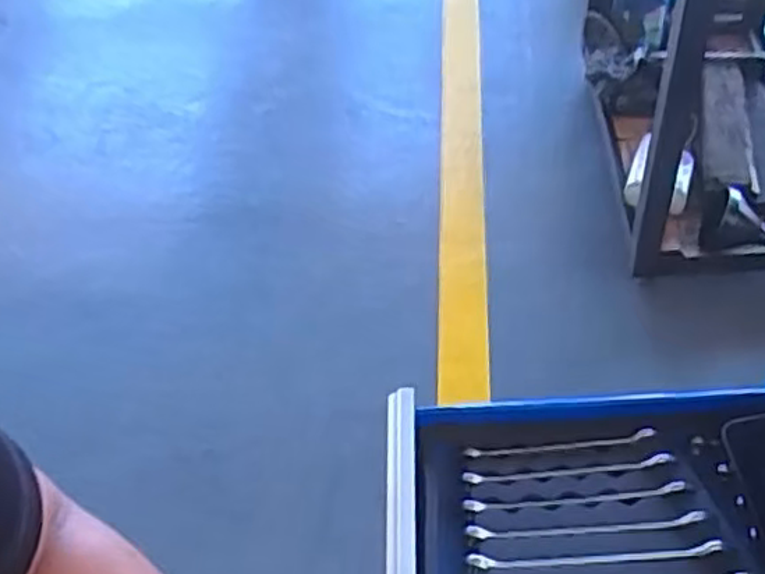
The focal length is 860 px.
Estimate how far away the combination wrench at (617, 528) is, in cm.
62.8
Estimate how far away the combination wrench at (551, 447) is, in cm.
66.4
